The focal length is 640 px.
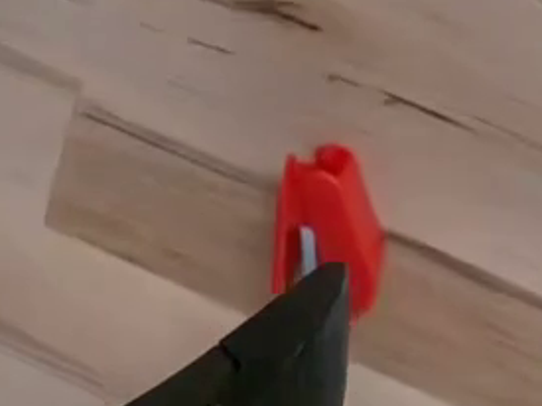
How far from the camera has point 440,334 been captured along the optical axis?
0.558 feet

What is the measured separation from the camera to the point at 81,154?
6.90 inches

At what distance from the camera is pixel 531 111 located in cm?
13.5

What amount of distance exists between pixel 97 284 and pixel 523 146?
0.409 ft

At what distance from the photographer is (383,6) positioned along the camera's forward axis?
0.135 meters

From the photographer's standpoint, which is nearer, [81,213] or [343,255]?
[343,255]

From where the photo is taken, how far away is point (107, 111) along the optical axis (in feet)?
0.549

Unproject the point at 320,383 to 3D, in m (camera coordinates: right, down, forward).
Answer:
(0.007, 0.023, 0.083)

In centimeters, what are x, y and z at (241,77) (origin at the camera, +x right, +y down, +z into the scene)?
(-0.6, -2.9, 15.2)

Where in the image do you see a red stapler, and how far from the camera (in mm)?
(328, 229), 145 mm

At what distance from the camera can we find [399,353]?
0.177 metres

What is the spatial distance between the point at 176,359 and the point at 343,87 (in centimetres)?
10.1

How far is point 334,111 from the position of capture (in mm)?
149

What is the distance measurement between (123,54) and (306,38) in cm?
4.5

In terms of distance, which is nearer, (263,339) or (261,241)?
(263,339)

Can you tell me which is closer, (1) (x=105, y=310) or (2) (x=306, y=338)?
(2) (x=306, y=338)

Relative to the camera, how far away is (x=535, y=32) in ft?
0.418

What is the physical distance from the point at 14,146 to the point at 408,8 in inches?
4.29
